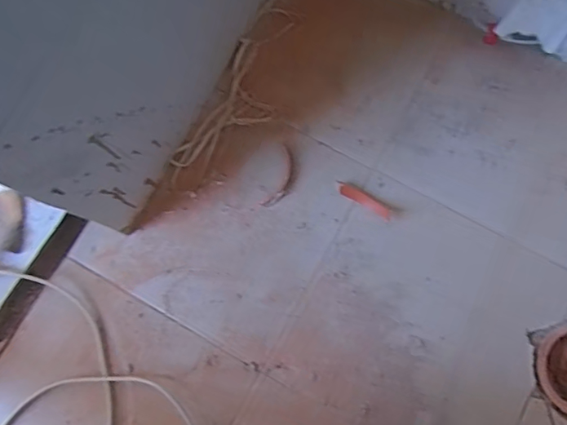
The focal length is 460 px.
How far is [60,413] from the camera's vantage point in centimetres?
59.2

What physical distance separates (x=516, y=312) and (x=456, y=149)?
22.7cm

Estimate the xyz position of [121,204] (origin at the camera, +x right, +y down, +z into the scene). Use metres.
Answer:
(-0.197, -0.010, 0.576)

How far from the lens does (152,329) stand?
60.9 cm

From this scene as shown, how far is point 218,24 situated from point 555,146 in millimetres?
487

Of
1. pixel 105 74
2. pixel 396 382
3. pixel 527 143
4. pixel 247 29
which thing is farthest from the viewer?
pixel 247 29

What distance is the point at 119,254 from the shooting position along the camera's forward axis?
2.066 feet

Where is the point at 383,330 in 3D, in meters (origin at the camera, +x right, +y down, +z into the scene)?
(0.128, 0.150, 0.578)

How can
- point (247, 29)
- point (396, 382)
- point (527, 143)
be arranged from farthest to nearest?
point (247, 29) > point (527, 143) > point (396, 382)

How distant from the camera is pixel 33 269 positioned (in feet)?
2.069

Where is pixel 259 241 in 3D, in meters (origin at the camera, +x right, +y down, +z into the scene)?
(-0.032, 0.039, 0.619)

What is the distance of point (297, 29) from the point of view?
0.681 metres

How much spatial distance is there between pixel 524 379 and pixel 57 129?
587 millimetres

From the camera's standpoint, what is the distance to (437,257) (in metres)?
0.587

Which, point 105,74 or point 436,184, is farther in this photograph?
point 436,184

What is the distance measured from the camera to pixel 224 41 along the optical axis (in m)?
0.654

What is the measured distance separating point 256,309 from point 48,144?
1.019 feet

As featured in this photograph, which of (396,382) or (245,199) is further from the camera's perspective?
(245,199)

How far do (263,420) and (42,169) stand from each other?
37.9 centimetres

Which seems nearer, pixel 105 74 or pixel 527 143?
pixel 105 74

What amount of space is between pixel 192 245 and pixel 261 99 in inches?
9.04

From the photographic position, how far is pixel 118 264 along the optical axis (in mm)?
626

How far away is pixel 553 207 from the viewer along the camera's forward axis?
23.57 inches
